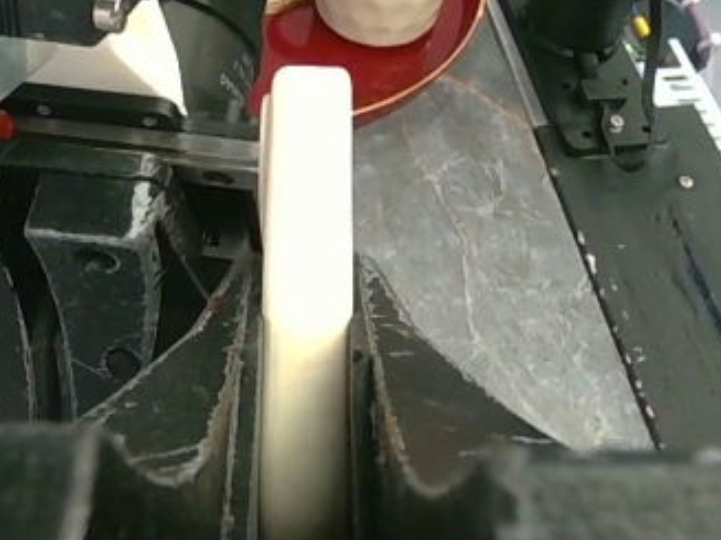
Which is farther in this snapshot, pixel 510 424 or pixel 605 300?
pixel 605 300

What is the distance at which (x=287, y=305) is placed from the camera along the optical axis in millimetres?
114

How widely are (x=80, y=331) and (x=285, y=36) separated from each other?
412 mm

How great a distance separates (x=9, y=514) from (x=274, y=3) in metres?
0.561

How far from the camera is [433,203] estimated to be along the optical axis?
0.498 metres

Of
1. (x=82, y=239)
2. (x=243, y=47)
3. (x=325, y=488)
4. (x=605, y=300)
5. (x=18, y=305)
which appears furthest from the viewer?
(x=605, y=300)

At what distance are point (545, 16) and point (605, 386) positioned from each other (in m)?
0.237

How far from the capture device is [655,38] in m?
0.506

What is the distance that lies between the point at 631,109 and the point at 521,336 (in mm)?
176

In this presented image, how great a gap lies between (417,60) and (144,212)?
42.3 centimetres

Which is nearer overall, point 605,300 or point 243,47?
point 243,47

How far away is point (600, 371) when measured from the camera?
0.457 meters

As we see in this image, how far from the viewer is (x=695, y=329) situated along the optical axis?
47.4 cm

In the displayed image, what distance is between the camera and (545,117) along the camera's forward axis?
542 mm

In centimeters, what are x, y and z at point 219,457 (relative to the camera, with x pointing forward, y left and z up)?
(7.4, 1.2, -1.5)

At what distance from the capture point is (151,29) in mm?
143

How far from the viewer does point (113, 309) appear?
0.164 meters

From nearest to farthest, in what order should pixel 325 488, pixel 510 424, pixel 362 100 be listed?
pixel 510 424
pixel 325 488
pixel 362 100

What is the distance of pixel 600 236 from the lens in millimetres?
498

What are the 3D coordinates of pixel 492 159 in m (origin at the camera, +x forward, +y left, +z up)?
(0.521, -0.079, 0.067)

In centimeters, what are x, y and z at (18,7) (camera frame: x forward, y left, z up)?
(10.3, 4.3, 3.3)

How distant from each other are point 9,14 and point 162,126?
0.176ft

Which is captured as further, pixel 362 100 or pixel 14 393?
pixel 362 100
